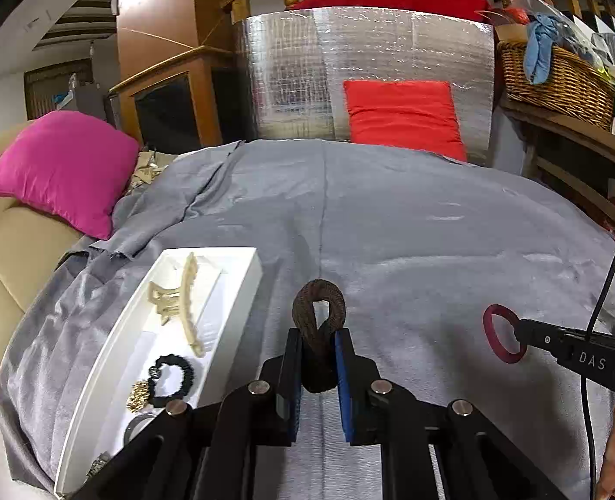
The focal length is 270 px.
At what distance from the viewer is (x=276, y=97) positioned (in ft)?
3.080

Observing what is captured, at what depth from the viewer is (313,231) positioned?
1.366ft

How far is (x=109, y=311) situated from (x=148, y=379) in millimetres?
183

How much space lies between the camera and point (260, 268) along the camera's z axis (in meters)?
0.310

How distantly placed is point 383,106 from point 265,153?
48.2cm

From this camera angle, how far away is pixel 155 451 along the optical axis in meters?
0.047

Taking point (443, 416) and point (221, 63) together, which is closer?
point (443, 416)

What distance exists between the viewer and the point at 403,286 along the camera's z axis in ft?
0.973

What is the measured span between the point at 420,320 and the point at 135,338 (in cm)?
31.9

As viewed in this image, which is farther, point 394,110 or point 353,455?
point 394,110

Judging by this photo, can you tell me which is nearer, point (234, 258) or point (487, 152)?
point (234, 258)

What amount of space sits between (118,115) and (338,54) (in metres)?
0.930

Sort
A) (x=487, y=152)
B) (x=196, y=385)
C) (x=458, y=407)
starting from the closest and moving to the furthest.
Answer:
(x=458, y=407), (x=196, y=385), (x=487, y=152)

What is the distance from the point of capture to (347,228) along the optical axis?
16.30 inches

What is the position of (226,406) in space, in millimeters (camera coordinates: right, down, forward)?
(-25, 46, 67)

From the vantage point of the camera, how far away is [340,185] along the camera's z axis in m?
0.572

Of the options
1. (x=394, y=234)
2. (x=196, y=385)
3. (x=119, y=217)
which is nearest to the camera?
(x=196, y=385)

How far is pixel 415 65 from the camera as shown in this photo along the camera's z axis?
774 millimetres

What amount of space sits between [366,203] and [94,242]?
0.552 m

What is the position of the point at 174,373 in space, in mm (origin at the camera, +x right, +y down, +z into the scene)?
(-132, 119, 216)

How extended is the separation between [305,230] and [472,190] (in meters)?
0.391

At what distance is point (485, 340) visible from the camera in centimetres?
21.0

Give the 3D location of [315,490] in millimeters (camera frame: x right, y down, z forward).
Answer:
(4, 168, 130)
